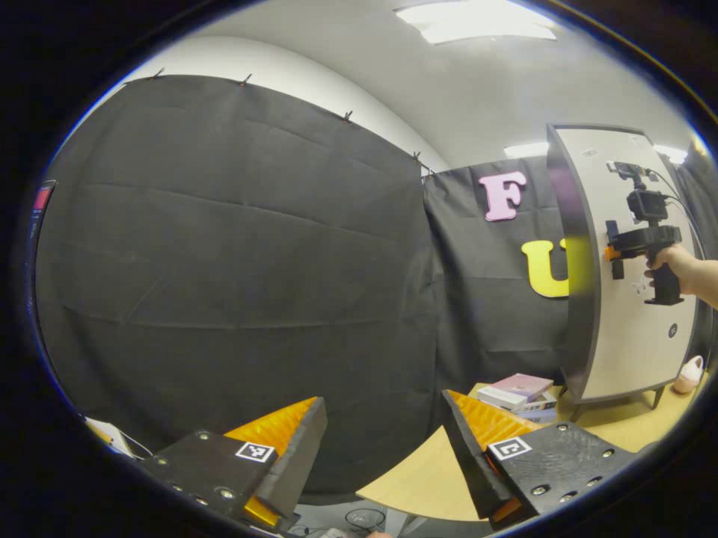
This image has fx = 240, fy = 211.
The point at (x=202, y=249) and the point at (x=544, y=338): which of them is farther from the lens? The point at (x=544, y=338)
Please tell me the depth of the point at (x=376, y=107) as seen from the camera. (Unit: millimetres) 1944mm
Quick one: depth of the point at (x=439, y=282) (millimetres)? 1217mm
